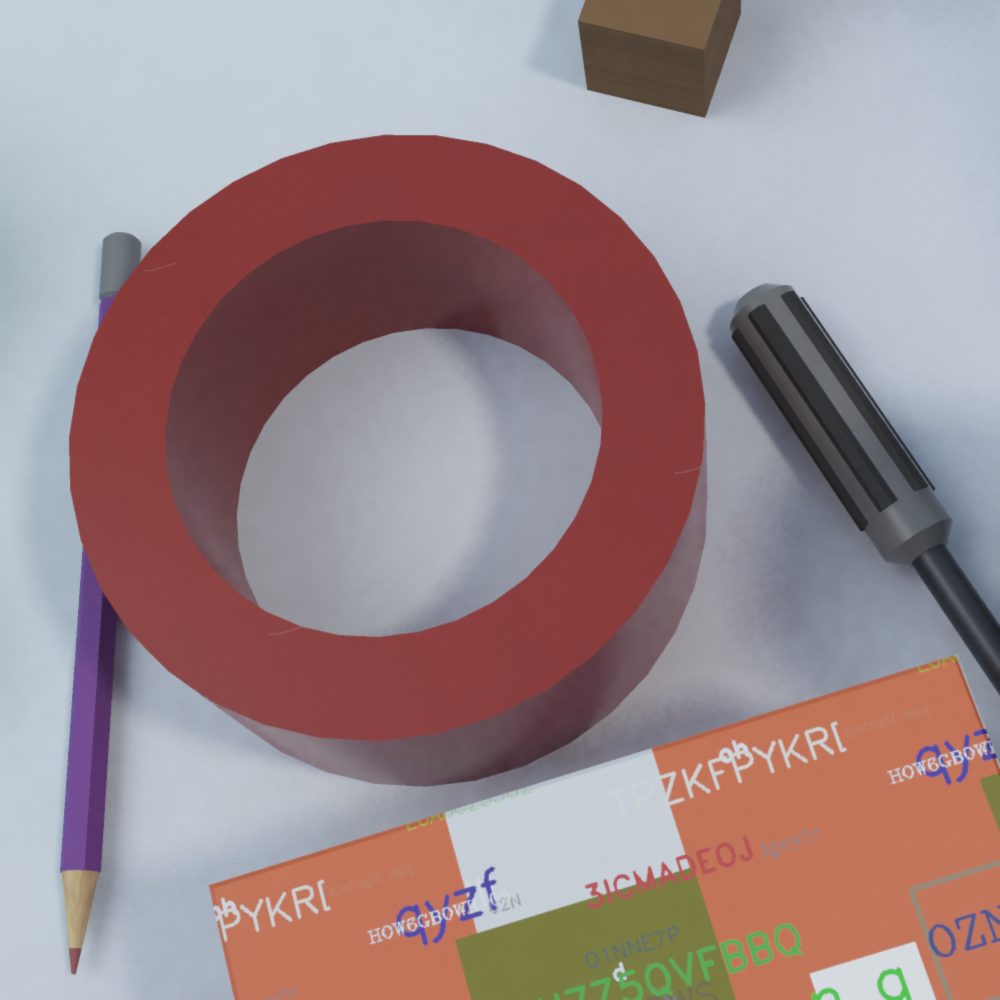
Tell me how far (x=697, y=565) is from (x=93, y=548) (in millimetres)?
111

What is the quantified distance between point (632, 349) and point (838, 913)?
0.104 m

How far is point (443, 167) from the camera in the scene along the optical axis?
0.315 meters

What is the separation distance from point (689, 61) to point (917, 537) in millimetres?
105

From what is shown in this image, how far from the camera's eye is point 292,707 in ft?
0.943

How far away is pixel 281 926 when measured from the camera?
250 millimetres

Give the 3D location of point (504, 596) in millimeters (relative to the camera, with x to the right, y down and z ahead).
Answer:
(1, 16, 289)

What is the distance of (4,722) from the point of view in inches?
13.50

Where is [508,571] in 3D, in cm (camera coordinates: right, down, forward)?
(0.2, 1.4, 34.0)

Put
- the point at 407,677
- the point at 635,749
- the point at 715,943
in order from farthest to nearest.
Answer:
the point at 635,749, the point at 407,677, the point at 715,943

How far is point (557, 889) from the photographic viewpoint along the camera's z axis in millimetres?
247

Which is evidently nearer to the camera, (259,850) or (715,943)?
(715,943)

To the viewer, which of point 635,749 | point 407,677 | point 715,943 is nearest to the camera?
point 715,943

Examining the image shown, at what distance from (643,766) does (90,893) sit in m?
0.127

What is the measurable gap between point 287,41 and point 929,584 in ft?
0.594

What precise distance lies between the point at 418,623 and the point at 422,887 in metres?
0.095

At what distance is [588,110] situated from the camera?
36.9 cm

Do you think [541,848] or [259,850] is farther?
[259,850]

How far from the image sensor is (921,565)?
32.1 centimetres

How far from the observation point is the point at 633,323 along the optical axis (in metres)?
0.301

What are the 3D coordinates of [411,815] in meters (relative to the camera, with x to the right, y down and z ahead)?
(-0.016, 0.059, 0.328)

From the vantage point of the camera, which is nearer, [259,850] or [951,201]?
[259,850]

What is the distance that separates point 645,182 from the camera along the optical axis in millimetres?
363
